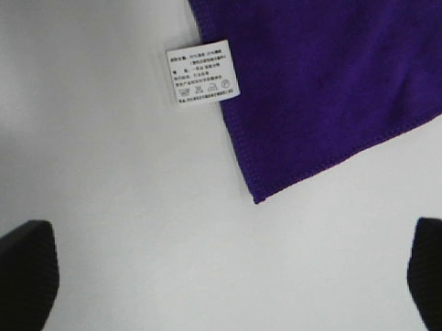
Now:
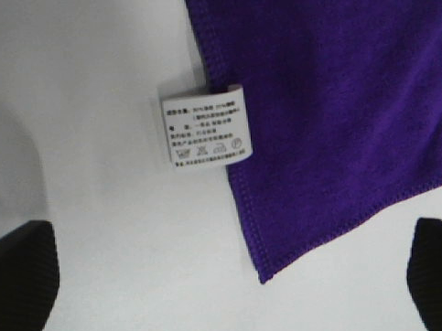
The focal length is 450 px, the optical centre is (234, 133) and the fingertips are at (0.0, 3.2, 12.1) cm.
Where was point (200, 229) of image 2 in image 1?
[202, 157]
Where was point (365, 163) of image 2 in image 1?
[340, 110]
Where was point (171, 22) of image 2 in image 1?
out of view
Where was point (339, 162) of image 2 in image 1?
[316, 107]
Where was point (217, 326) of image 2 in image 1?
[220, 239]
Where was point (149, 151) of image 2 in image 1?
[159, 92]
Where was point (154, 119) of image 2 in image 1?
[161, 67]
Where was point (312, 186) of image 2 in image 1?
[294, 126]
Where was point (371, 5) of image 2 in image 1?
out of view
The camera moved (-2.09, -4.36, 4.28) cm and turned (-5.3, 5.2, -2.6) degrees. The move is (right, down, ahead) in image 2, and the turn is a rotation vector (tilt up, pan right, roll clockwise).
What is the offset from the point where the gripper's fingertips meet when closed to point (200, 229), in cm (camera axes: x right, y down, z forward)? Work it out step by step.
Same point in image 1: (202, 157)
Lens distortion: small
Without the rotation = (202, 157) rotated by (5.3, -5.2, 2.6) degrees = (160, 113)
Disparity in y = 113 − 229 = -116 px
Pixels from centre = 113 − 133 = -20 px
Depth = (focal length × move down − pixels from centre × move ahead) ÷ disparity = (450 × (-4.36) − (-20) × 4.28) ÷ (-116) = (-1962 − (-85.6)) ÷ (-116) = -1876.4 ÷ (-116) = 16.2 cm
Right of the camera = (x − centre x) × depth ÷ focal length = (200 − 234) × 16.2 ÷ 450 = -1.2 cm
Down from the camera = (y − centre y) × depth ÷ focal length = (229 − 133) × 16.2 ÷ 450 = 3.5 cm
Offset = (right, down, depth) − fingertips = (-1.2, 3.5, 16.2) − (0.0, 3.2, 12.1) = (-1.2, 0.3, 4.1) cm
Between the fingers? no
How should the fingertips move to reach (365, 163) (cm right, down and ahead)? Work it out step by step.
Same point in image 1: (340, 110)
Lens distortion: small
Without the rotation = (340, 110) rotated by (5.3, -5.2, 2.6) degrees = (300, 73)
Disparity in y = 73 − 163 = -90 px
Pixels from centre = 73 − 133 = -60 px
Depth = (focal length × move down − pixels from centre × move ahead) ÷ disparity = (450 × (-4.36) − (-60) × 4.28) ÷ (-90) = (-1962 − (-256.8)) ÷ (-90) = -1705.2 ÷ (-90) = 18.9 cm
Right of the camera = (x − centre x) × depth ÷ focal length = (365 − 234) × 18.9 ÷ 450 = 5.5 cm
Down from the camera = (y − centre y) × depth ÷ focal length = (163 − 133) × 18.9 ÷ 450 = 1.3 cm
Offset = (right, down, depth) − fingertips = (5.5, 1.3, 18.9) − (0.0, 3.2, 12.1) = (5.5, -1.9, 6.8) cm
Between the fingers? no
